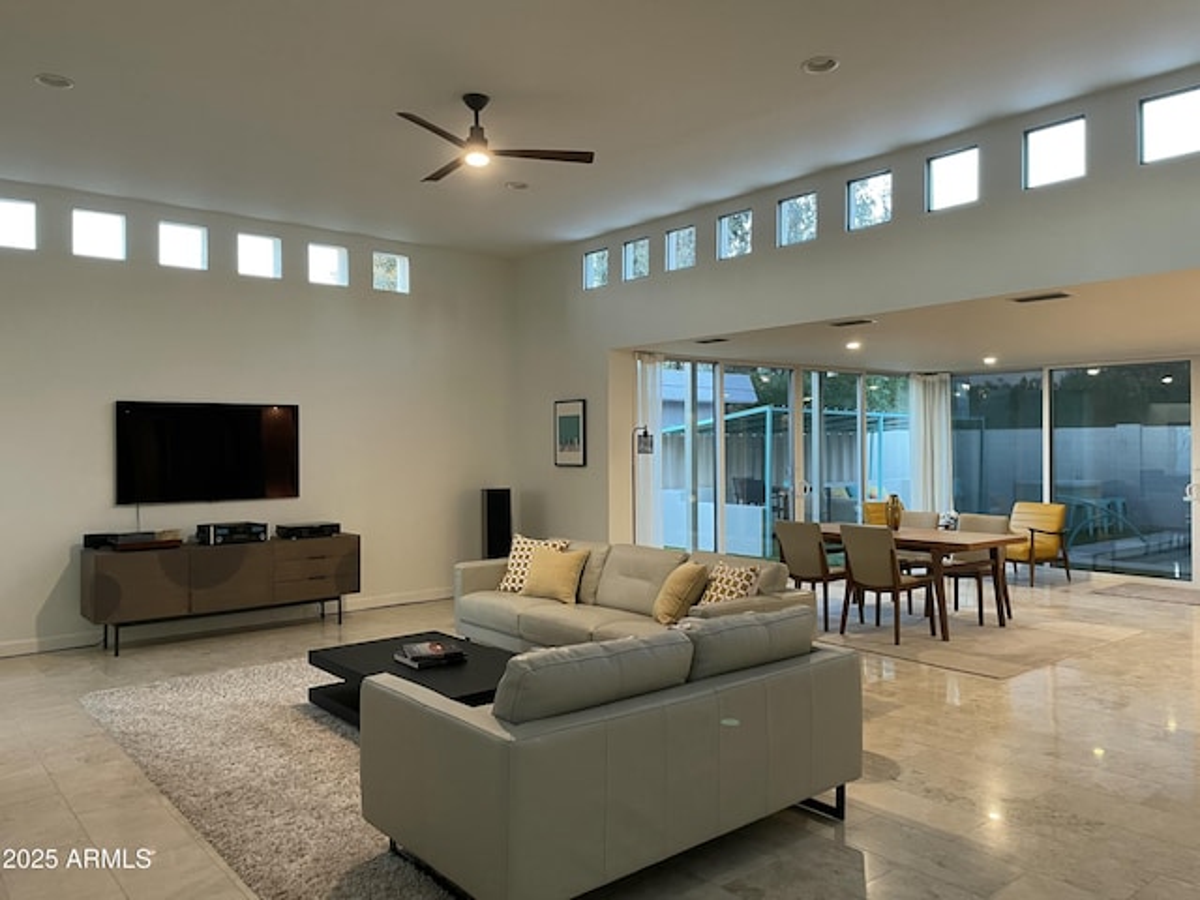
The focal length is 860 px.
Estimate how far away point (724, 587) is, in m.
5.000
